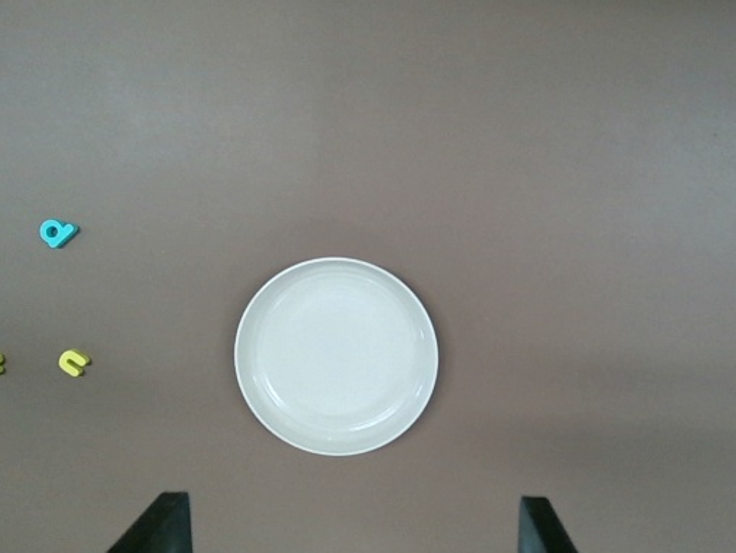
The point at (x=275, y=298) has a depth from the camera of 55.3 cm.
The picture puts the point at (x=550, y=482) at a depth of 56.7 cm.
The camera depth at the point at (x=396, y=520) is 58.3 cm.
